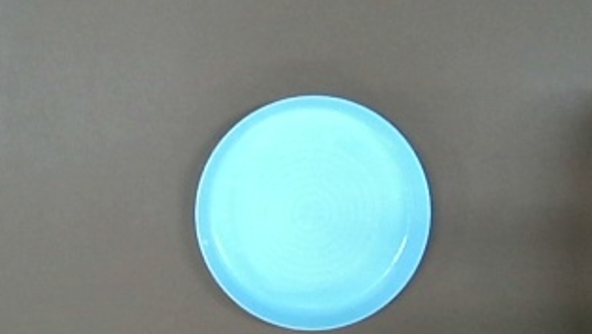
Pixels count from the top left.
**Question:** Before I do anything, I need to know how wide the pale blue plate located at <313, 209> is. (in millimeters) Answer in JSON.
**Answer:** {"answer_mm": 186}

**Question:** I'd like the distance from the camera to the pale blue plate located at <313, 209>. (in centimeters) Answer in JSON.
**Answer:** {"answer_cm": 58.7}

